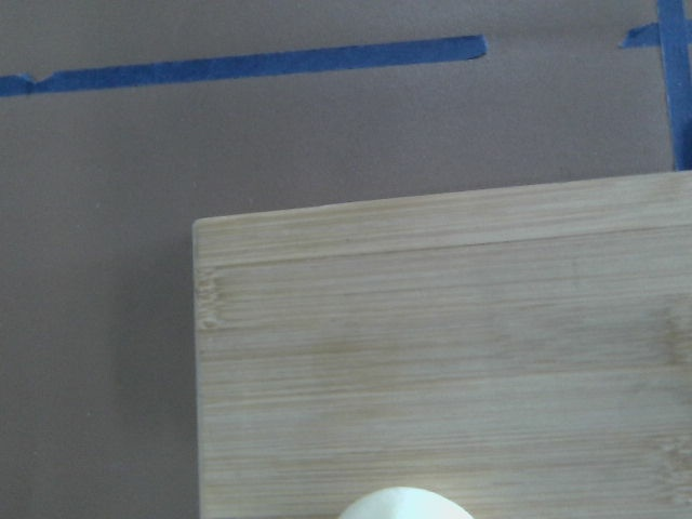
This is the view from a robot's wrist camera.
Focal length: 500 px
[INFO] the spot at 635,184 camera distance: 17.5 cm
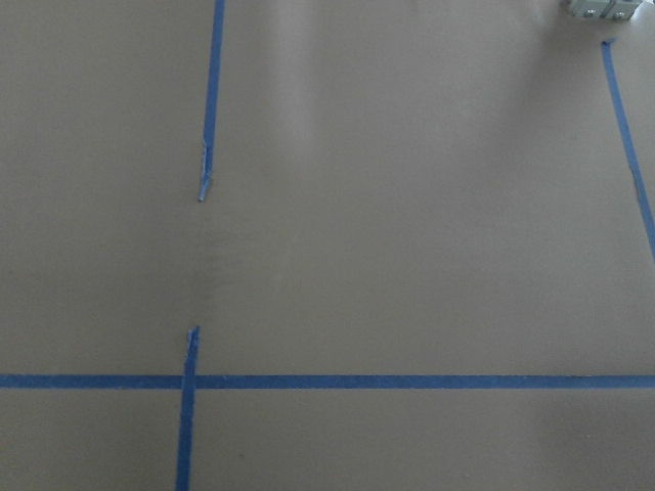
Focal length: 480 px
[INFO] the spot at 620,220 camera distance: 43.5 cm
